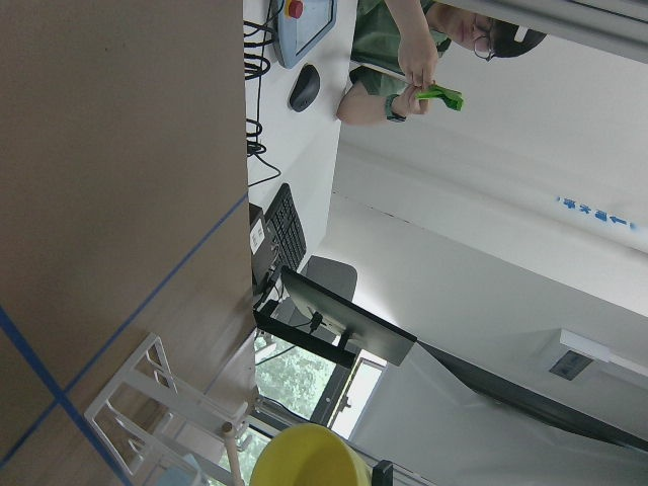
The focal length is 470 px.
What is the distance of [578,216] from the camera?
2303 mm

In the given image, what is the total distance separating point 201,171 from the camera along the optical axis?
2.036 feet

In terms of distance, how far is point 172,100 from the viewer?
20.05 inches

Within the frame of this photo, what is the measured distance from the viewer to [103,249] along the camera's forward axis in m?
0.50

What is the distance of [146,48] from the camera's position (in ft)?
1.45

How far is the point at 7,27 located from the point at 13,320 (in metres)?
0.25

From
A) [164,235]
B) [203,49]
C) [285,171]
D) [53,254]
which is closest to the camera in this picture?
[53,254]

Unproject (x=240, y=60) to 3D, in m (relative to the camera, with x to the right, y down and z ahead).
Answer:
(-0.107, -0.237, 0.600)

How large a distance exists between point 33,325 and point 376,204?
2063mm

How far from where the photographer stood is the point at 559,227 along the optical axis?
239.2 centimetres

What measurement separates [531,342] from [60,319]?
253.9 centimetres

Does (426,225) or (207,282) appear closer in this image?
(207,282)

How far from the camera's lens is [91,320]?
52.7cm

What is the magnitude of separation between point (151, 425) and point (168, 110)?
527 millimetres

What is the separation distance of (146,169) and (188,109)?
8.7cm

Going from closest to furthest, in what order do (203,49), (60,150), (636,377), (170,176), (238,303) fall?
(60,150), (203,49), (170,176), (238,303), (636,377)

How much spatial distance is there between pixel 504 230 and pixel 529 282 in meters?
0.29

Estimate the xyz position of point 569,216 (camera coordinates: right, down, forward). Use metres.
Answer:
(1.210, -0.146, 2.323)

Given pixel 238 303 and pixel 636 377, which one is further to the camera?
pixel 636 377

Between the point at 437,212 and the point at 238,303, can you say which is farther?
the point at 437,212

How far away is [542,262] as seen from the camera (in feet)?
7.39

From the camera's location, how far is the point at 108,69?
0.41 metres

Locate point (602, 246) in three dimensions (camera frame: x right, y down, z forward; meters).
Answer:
(1.381, 0.004, 2.332)
